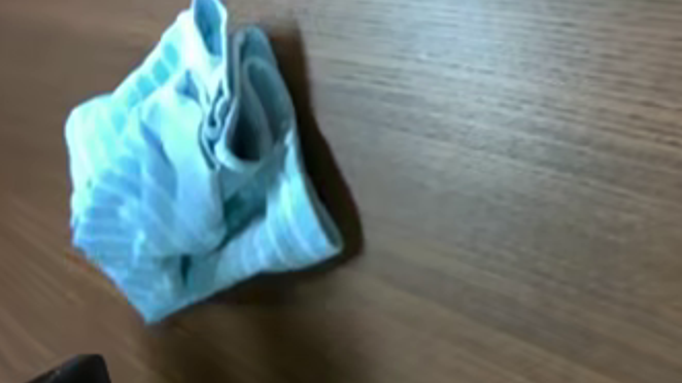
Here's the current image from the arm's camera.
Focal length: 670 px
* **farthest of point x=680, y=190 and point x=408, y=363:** Point x=408, y=363.
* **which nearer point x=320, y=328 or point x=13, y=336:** Point x=320, y=328.
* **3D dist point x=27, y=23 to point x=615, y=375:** 0.442 m.
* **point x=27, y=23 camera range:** 0.487 m.
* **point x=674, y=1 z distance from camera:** 0.201 m.
